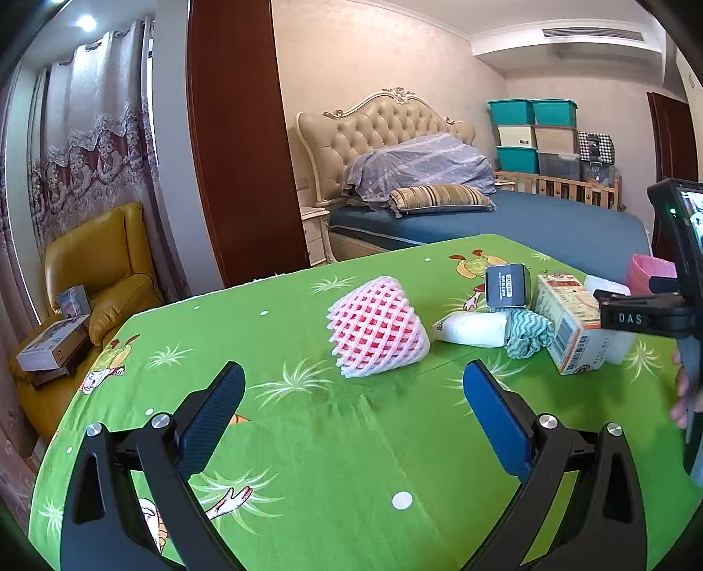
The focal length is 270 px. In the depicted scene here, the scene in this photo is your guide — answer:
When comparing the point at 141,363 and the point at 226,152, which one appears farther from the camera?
the point at 226,152

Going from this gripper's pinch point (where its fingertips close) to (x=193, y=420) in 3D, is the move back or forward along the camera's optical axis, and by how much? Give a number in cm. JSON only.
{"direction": "back", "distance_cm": 6.4}

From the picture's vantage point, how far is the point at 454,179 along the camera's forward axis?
5.772 ft

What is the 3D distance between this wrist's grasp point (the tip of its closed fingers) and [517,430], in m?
0.084

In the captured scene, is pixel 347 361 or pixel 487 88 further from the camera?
pixel 487 88

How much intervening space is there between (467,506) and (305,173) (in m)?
2.079

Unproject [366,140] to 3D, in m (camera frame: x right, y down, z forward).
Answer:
(0.095, -1.202, 1.941)

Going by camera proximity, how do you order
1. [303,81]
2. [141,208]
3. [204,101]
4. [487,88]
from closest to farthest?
1. [204,101]
2. [141,208]
3. [303,81]
4. [487,88]

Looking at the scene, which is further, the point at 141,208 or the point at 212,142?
the point at 141,208

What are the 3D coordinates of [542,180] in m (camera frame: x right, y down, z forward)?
(2.275, -1.329, 2.499)

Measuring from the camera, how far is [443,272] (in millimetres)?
400

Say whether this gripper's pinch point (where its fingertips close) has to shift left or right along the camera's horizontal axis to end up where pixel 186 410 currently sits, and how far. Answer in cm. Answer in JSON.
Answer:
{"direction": "left", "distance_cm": 5.5}

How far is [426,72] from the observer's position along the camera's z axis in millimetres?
2132

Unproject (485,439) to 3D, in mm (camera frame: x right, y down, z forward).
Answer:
(91, 104, 151)

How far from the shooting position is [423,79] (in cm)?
214.0

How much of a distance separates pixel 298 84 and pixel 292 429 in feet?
7.409

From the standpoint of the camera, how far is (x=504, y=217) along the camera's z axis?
1172 mm

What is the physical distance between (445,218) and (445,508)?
50.96 inches

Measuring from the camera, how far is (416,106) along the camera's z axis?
2087mm

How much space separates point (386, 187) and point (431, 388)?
160.8cm

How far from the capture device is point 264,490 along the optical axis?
0.138 metres

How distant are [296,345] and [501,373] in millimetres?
208

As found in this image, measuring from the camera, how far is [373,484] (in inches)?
5.47

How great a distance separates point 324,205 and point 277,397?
1892 millimetres

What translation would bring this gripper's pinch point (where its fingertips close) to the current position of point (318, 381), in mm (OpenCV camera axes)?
(-32, 47, 102)

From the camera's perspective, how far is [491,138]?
2.866m

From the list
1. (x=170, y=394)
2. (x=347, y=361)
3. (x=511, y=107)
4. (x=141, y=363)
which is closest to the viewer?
(x=347, y=361)
